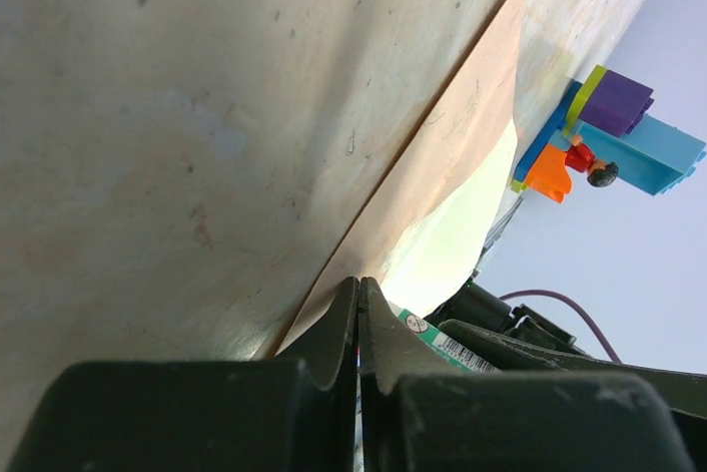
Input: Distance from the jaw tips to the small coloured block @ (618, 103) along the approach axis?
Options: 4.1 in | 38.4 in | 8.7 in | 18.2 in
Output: 8.7 in
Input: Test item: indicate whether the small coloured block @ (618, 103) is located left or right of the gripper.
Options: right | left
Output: right
